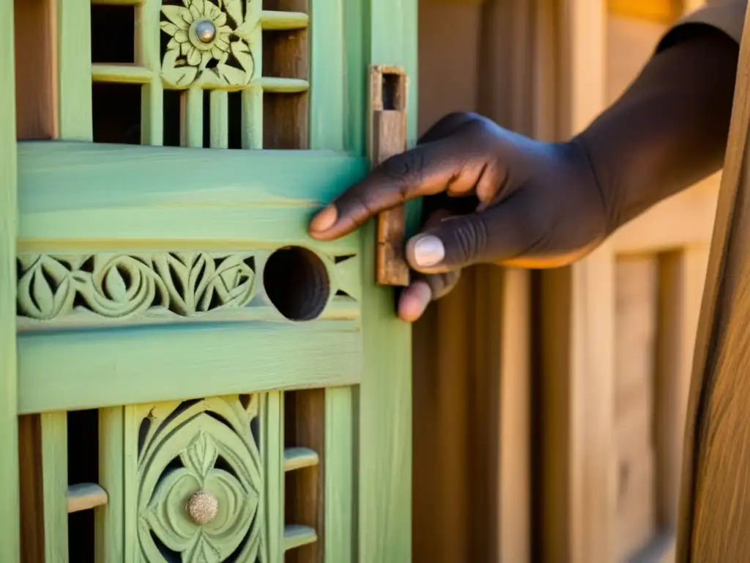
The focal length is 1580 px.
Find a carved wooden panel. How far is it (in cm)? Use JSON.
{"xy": [182, 286], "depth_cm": 90.5}
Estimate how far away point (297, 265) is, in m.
1.00
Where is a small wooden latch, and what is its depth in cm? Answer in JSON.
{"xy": [379, 152], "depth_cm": 98.4}
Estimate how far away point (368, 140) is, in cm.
98.9
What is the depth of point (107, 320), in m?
0.88
